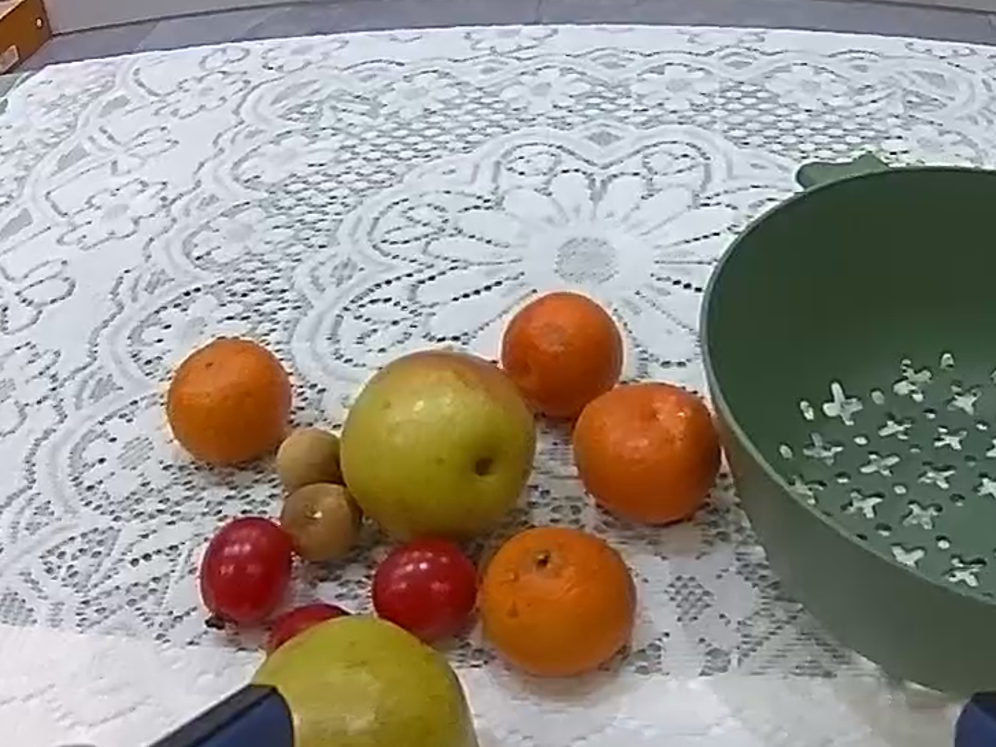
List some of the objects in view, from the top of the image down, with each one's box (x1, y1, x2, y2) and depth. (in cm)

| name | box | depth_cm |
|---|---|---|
| red-green apple | [341, 351, 536, 540] | 30.2 |
| red cherry tomato | [199, 517, 295, 626] | 30.3 |
| red cherry tomato | [371, 539, 478, 641] | 29.9 |

